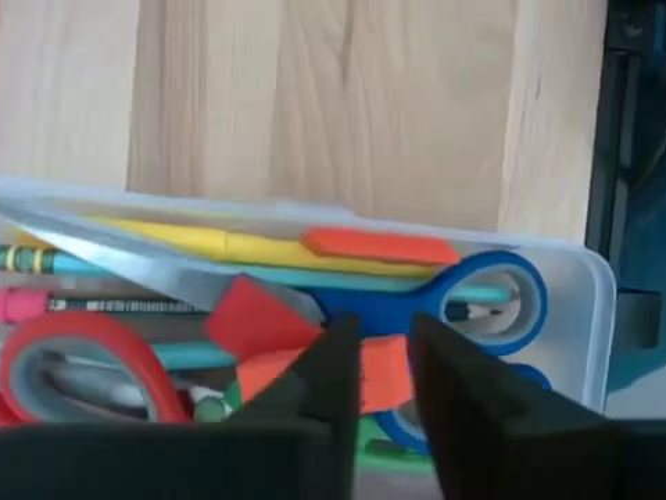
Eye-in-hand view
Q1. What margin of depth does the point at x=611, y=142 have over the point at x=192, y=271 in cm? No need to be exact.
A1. 6

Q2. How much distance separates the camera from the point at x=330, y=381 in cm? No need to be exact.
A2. 7

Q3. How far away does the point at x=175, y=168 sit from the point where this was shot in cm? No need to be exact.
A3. 15

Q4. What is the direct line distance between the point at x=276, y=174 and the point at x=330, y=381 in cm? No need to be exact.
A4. 11

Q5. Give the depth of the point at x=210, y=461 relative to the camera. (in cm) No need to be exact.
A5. 4

